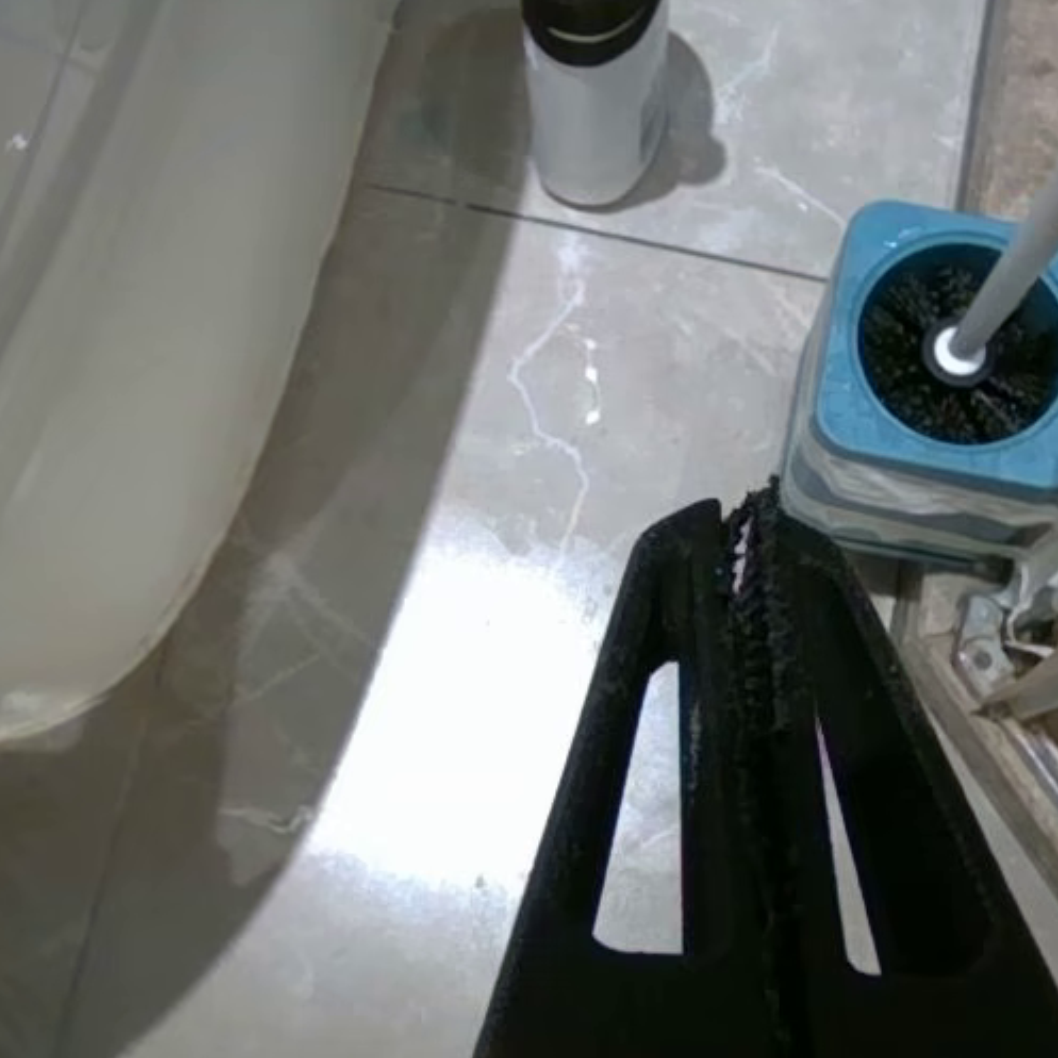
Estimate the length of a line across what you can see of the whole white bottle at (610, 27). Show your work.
Real size ≈ 5.6 cm
Edges: (526, 27), (667, 27)
Size in the image = 667 - 526 = 141 px
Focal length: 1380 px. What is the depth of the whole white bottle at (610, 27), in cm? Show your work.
Depth = focal length · real size / size in the image = 1380 · 5.6 / 141 = 54.8 cm
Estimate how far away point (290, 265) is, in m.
0.617
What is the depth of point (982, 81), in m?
0.663
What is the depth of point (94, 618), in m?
0.566
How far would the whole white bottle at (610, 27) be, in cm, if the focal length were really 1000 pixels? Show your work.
Depth = focal length · real size / size in the image = 1000 · 5.6 / 141 = 39.7 cm
